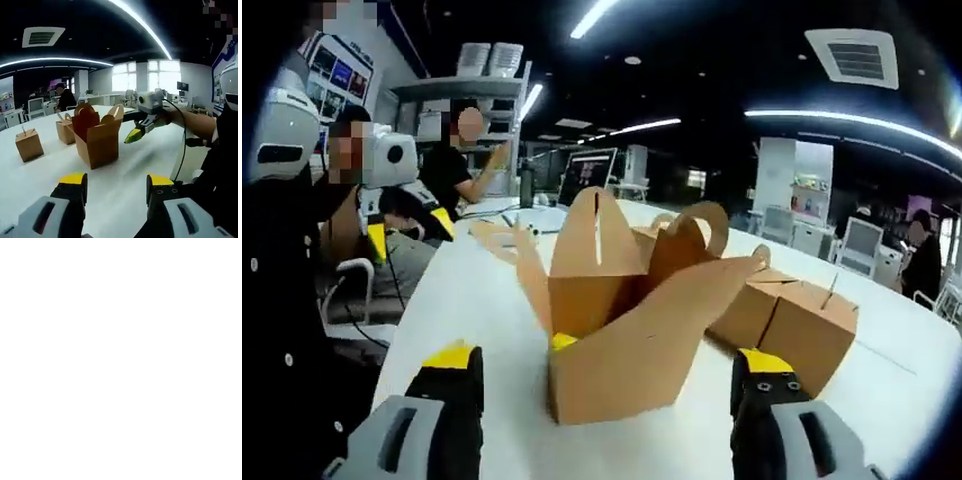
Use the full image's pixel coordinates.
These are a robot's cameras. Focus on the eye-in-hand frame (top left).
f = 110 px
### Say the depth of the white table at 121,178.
22.1 cm.

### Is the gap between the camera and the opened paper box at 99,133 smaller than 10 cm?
No.

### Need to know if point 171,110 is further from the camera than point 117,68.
No.

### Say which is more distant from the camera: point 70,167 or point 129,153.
Point 129,153.

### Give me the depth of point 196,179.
31.9 cm.

